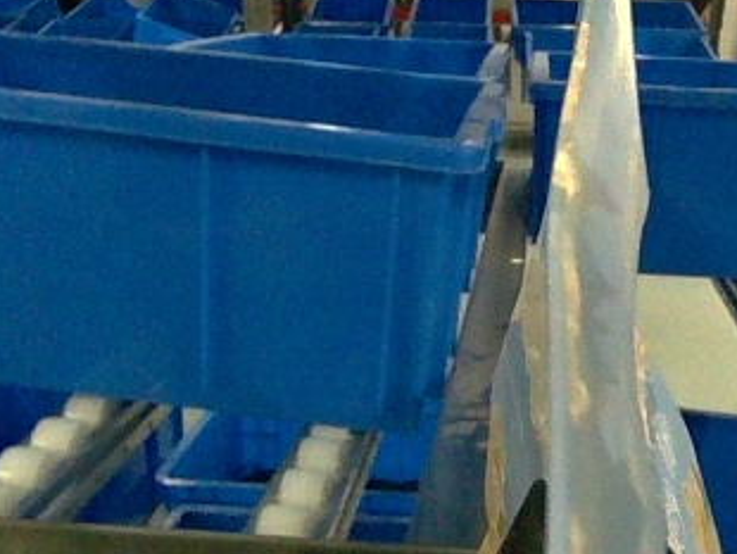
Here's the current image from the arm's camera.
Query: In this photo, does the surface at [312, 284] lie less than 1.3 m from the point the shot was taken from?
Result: yep
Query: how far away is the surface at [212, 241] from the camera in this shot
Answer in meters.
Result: 0.516 m
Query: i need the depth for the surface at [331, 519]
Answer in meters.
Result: 0.516 m
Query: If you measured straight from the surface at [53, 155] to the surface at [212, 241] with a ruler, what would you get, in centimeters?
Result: 9.3 cm
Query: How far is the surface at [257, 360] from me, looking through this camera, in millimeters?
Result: 535 mm
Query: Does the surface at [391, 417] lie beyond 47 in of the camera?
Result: nope
